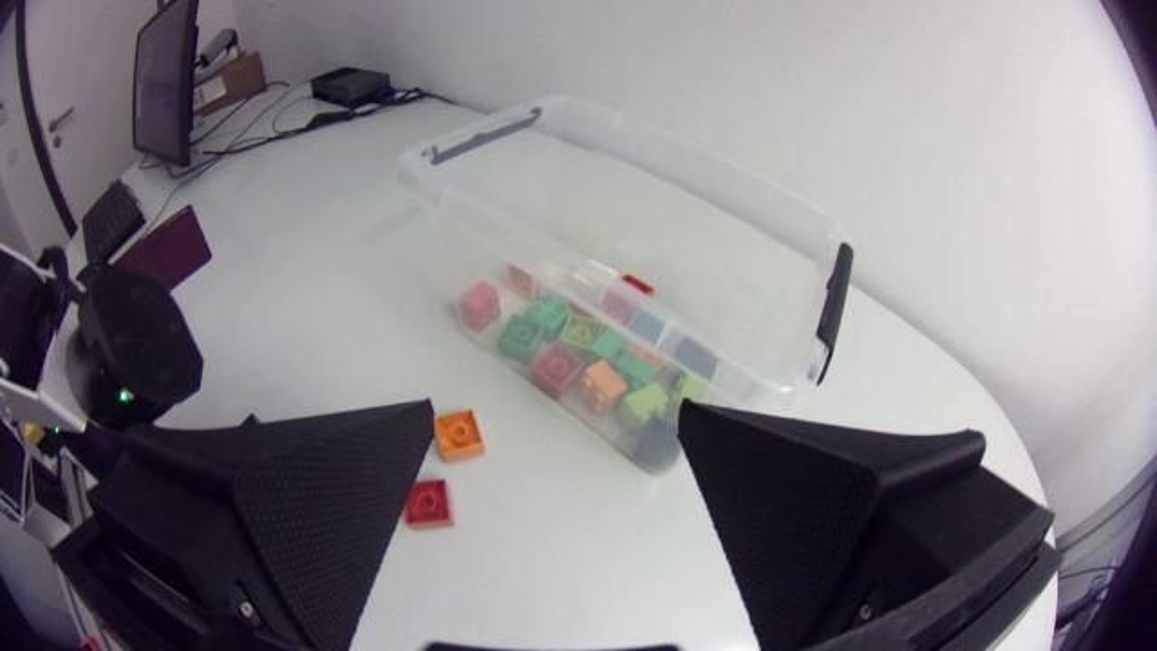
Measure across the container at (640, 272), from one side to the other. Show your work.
Actual size ≈ 22.8 cm
Edge pixels: (528, 378), (699, 151)
Apparent size = sqrt((699 - 528)^2 + (378 - 151)^2) = 284 px
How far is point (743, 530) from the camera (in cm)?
6.8
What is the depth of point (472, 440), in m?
0.296
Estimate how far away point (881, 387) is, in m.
0.364
